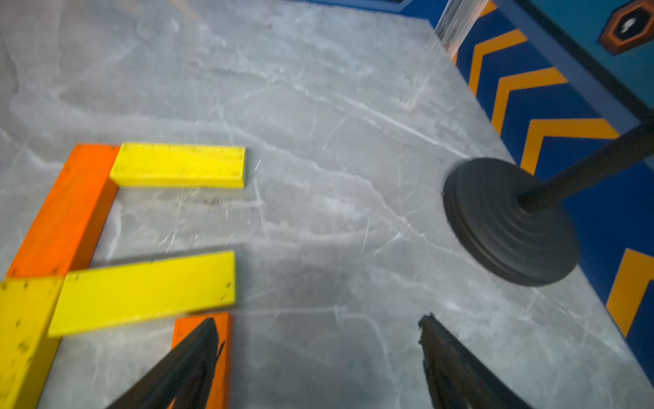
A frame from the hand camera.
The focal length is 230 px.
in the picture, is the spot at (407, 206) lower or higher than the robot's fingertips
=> higher
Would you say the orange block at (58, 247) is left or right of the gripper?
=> left
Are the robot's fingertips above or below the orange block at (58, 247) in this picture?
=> below
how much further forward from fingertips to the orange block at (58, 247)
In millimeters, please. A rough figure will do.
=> 44 millimetres
